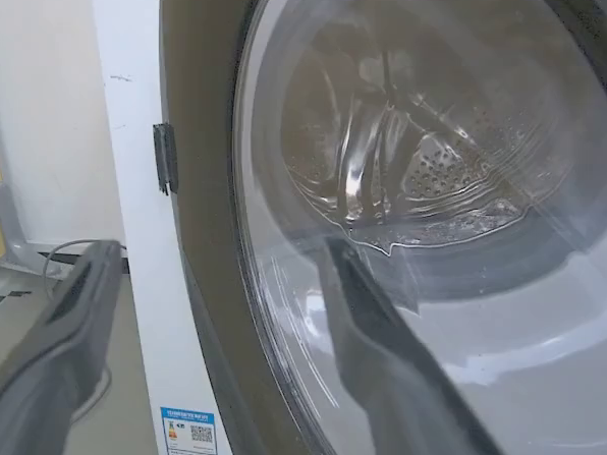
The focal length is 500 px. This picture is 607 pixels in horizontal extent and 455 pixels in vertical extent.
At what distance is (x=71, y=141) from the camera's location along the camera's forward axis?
3.289 ft

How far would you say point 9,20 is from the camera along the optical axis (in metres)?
0.890

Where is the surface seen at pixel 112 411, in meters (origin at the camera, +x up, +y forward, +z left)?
(-0.301, 0.769, 0.309)

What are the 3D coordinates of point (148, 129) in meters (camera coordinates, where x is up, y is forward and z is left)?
(0.089, 0.438, 0.142)

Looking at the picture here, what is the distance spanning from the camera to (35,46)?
0.911 metres

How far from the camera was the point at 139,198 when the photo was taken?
0.468 m

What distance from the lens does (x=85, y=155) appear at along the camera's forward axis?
101.5cm

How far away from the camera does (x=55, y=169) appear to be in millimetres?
1035

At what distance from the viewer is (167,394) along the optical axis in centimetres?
58.4

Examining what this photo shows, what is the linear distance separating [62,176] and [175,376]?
67.5cm

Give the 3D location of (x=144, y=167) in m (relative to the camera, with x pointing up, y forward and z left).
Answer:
(0.056, 0.453, 0.151)

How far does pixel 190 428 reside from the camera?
60.5cm

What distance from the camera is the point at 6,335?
93.7 centimetres
